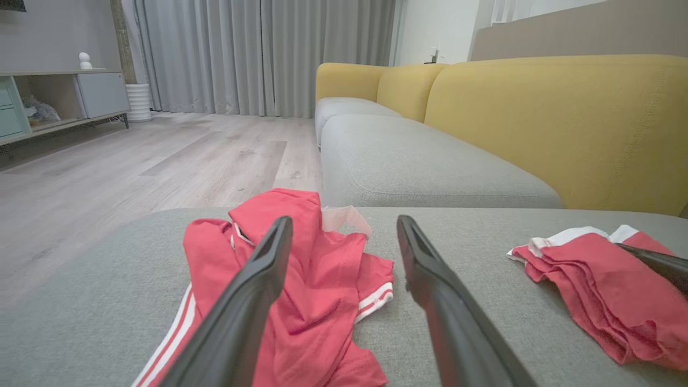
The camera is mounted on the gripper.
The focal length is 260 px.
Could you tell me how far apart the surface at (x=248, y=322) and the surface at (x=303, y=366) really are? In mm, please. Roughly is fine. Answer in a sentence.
A straight line from the surface at (x=248, y=322) to the surface at (x=303, y=366) would be 107mm long.
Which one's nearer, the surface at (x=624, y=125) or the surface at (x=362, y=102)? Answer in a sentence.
Of the surface at (x=624, y=125) and the surface at (x=362, y=102), the camera is closer to the surface at (x=624, y=125).
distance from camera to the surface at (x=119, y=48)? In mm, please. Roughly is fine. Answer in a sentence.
The surface at (x=119, y=48) appears at a camera distance of 2389mm.
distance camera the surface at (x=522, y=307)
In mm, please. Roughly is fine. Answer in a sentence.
Relative to the camera, the surface at (x=522, y=307) sits at a depth of 226mm.
